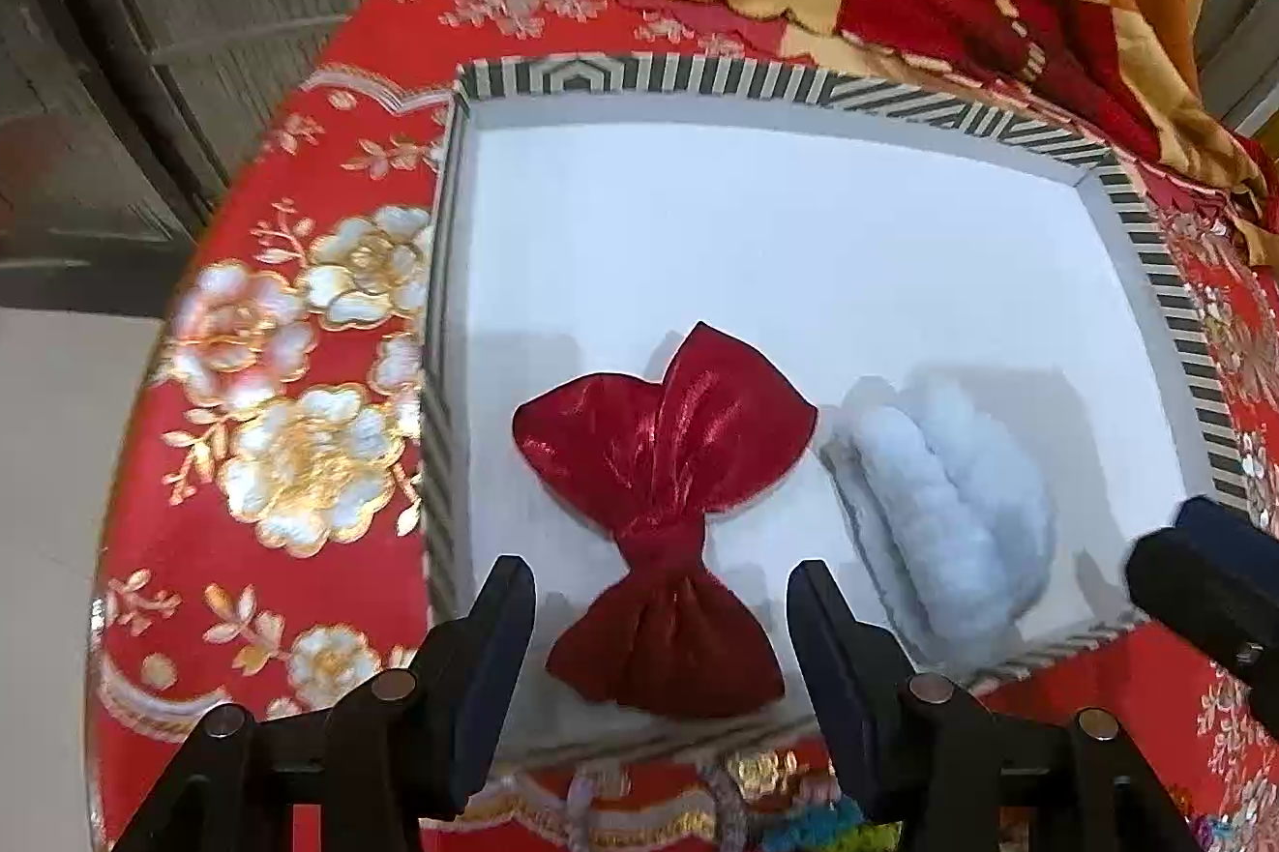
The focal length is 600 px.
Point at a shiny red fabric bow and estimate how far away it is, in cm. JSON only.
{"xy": [646, 457], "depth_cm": 15.6}
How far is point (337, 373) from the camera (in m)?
0.18
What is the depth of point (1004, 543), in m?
0.14
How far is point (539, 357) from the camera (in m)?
0.19
